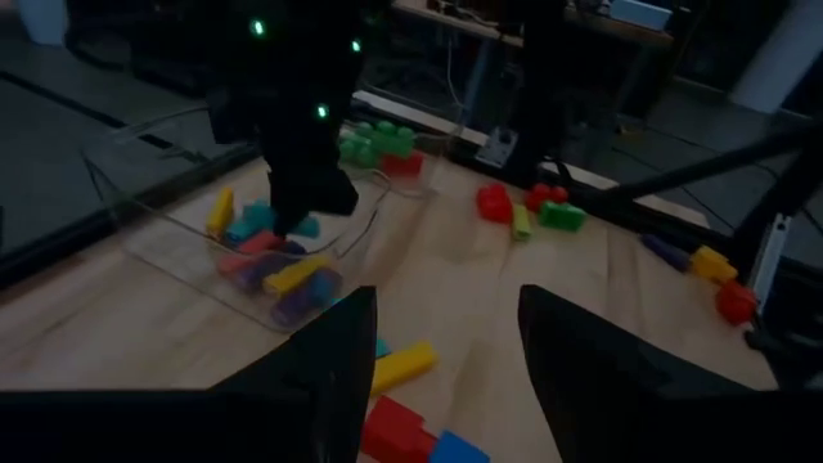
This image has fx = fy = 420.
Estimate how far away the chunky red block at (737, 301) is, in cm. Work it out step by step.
Real span ≈ 5.3 cm
Endpoints: (723, 316), (750, 289)
Span in pixels = √((750 − 723)² + (316 − 289)²) = 38 px
Depth = focal length × real span ÷ span in pixels = 420 × 5.3 ÷ 38 = 58.6 cm
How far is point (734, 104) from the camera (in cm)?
456.2
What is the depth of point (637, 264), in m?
0.61
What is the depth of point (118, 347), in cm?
33.4
